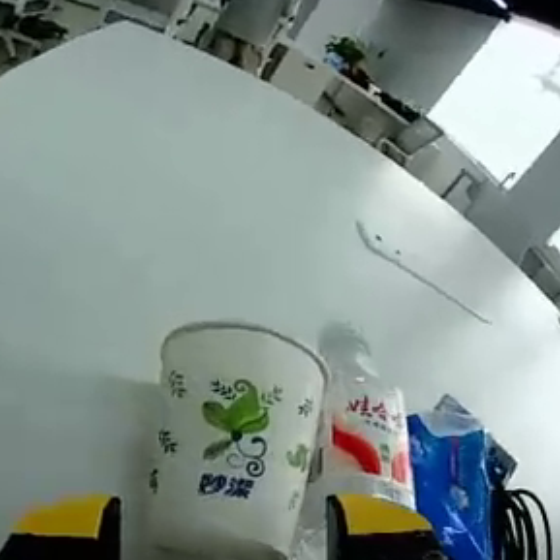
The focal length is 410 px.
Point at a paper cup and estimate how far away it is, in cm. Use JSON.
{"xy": [243, 386], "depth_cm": 14.1}
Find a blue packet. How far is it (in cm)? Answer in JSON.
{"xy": [446, 438], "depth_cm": 23.2}
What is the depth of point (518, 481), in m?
0.313
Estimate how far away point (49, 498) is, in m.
0.140
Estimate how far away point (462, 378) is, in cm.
37.6
